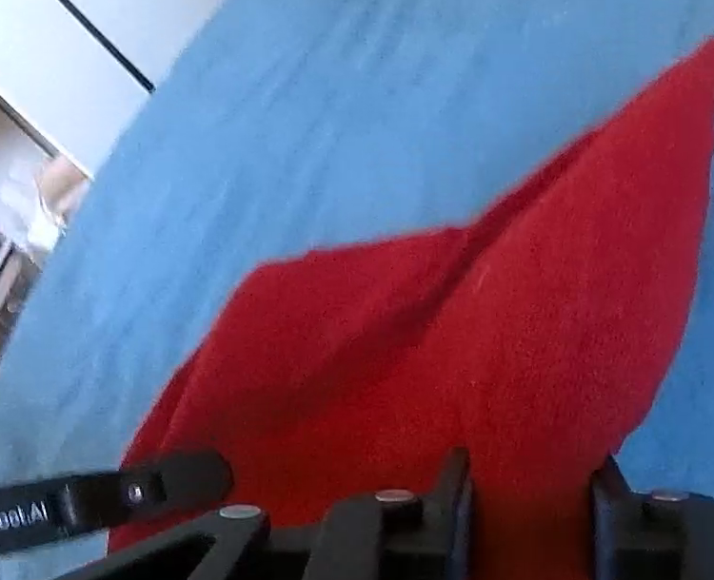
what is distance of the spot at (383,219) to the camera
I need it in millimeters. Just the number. 351
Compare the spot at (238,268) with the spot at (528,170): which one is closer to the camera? spot at (528,170)
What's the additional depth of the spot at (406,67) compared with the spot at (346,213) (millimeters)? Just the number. 69
